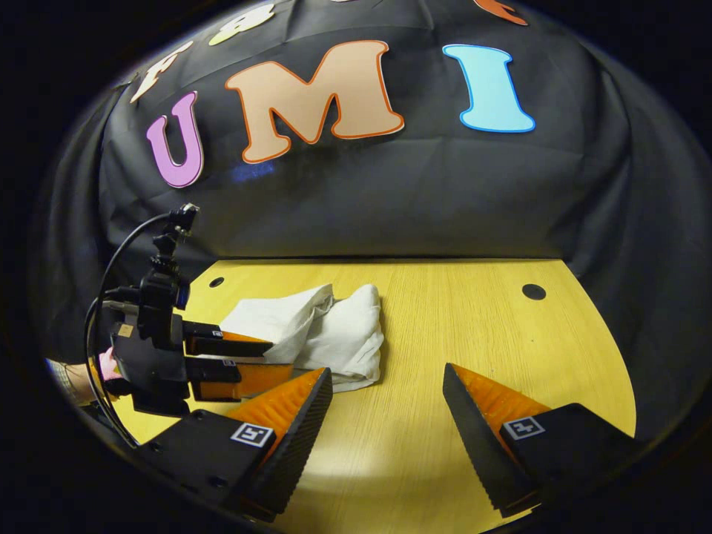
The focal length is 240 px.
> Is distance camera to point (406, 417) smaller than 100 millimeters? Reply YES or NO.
NO.
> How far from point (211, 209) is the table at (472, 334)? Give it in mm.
801
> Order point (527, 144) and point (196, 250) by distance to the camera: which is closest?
point (527, 144)
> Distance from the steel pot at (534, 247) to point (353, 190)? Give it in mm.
Not visible.
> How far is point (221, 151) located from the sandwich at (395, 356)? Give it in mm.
No sandwich in view.
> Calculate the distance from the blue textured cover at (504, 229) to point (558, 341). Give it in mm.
Not in frame.
